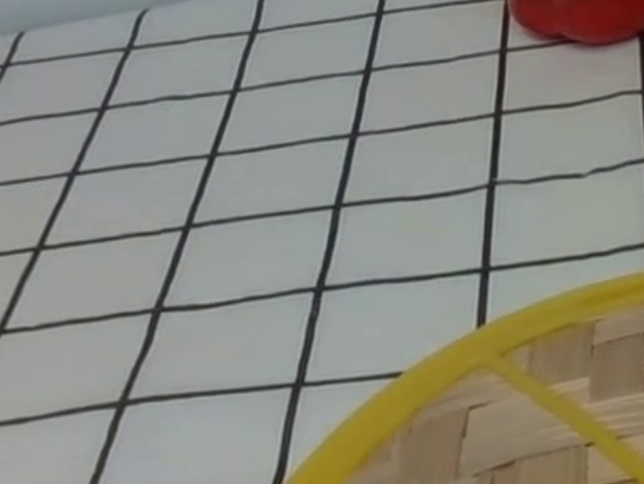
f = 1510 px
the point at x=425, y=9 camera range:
549 millimeters
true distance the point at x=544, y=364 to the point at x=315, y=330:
77 millimeters
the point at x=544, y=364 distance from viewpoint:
360 millimeters
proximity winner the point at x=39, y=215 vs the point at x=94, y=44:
The point at x=39, y=215
